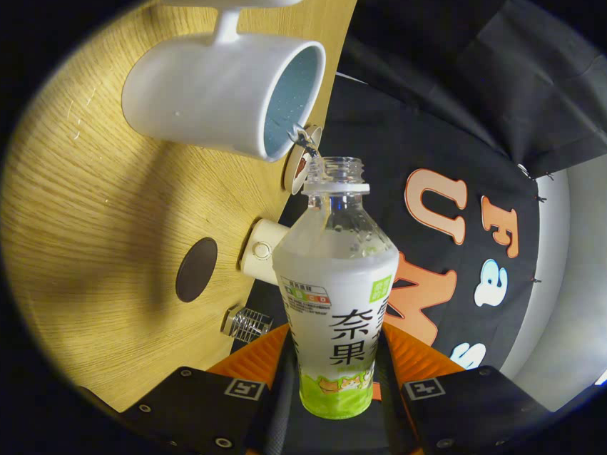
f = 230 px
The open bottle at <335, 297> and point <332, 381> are 7.3 centimetres apart.
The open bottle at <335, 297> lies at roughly 8.4 centimetres from the camera.
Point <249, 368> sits 8.8 centimetres from the camera.
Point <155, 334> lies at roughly 18.1 centimetres from the camera.
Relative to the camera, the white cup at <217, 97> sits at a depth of 4.9 centimetres.
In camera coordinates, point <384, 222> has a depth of 68.7 centimetres.
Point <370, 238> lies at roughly 8.8 centimetres from the camera.
